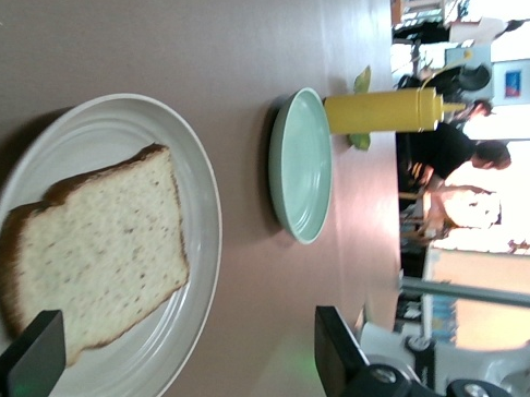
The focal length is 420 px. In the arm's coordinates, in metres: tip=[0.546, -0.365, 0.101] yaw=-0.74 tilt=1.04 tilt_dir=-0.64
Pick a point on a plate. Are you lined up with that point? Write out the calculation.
Plate: at (118, 379)
Going straight down, the gripper lands at: (41, 283)
Error right in the image: about 0.057 m
Error up in the image: about -0.075 m
Image right, in the arm's axes = (cos(yaw), sin(yaw)) = (cos(-0.74), sin(-0.74)) = (0.738, -0.674)
Image up, in the arm's axes = (-sin(yaw), cos(yaw)) = (0.674, 0.738)
Move = error right * image right + error up * image up = 0.057 * (0.738, -0.674) + (-0.075) * (0.674, 0.738) = (-0.008, -0.094) m
New position = tip + move = (0.546, -0.365) + (-0.008, -0.094) = (0.538, -0.459) m
Distance to move = sqrt((-0.008)^2 + (-0.094)^2) = 0.094 m
Lined up (within 0.02 m)? 0.094 >= 0.02, so no
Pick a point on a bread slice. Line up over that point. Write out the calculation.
Bread slice: at (93, 251)
Going straight down, the gripper lands at: (41, 283)
Error right in the image: about 0.034 m
Error up in the image: about 0.010 m
Image right, in the arm's axes = (cos(yaw), sin(yaw)) = (cos(-0.74), sin(-0.74)) = (0.738, -0.674)
Image up, in the arm's axes = (-sin(yaw), cos(yaw)) = (0.674, 0.738)
Move = error right * image right + error up * image up = 0.034 * (0.738, -0.674) + 0.010 * (0.674, 0.738) = (0.032, -0.016) m
New position = tip + move = (0.546, -0.365) + (0.032, -0.016) = (0.578, -0.381) m
Distance to move = sqrt(0.032^2 + (-0.016)^2) = 0.036 m
Already lined up (within 0.02 m)? 0.036 >= 0.02, so no
